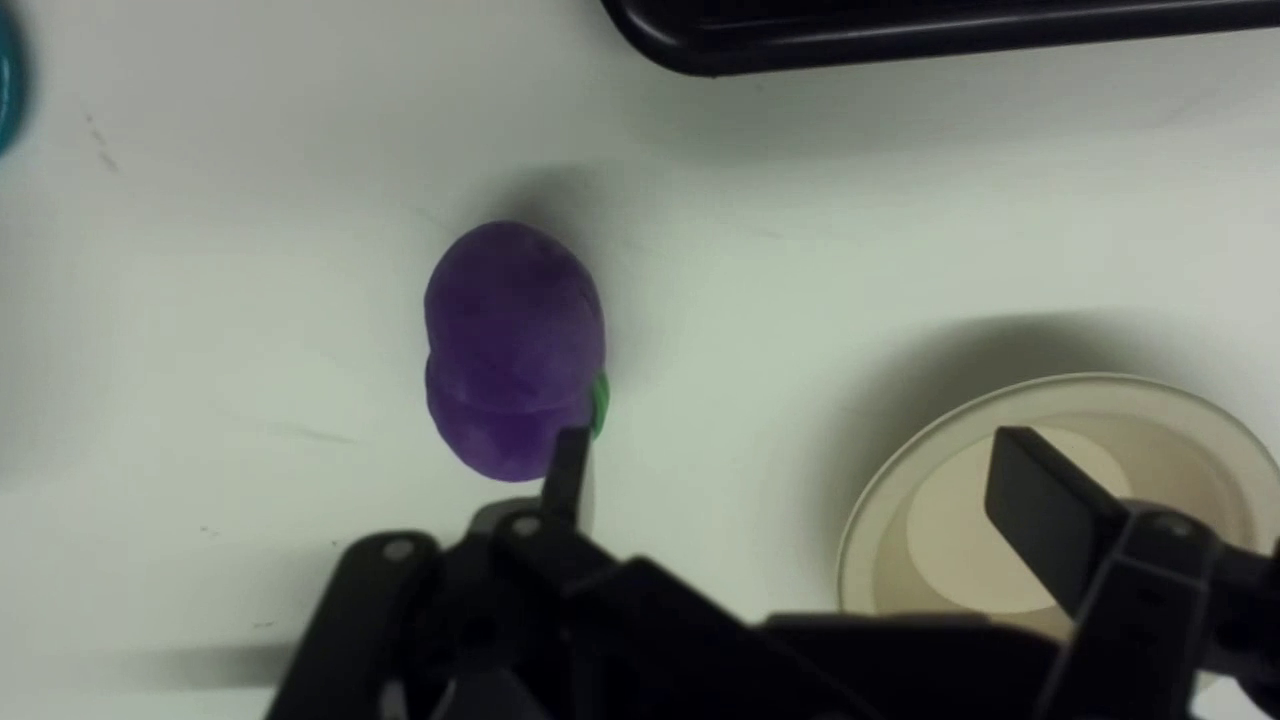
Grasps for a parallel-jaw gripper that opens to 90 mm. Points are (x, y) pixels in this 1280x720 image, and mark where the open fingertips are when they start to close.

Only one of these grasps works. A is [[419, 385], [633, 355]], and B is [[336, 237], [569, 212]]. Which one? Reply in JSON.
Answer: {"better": "A", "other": "slips"}

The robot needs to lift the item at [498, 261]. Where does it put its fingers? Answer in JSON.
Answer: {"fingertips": [[407, 348], [635, 344]]}

